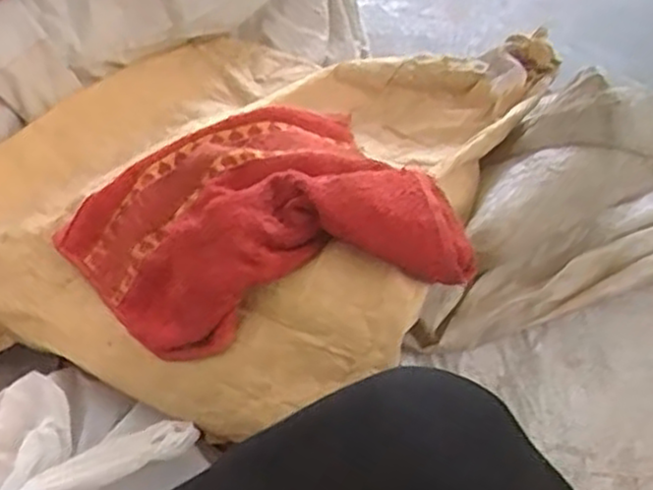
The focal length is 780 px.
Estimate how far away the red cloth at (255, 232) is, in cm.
61.6
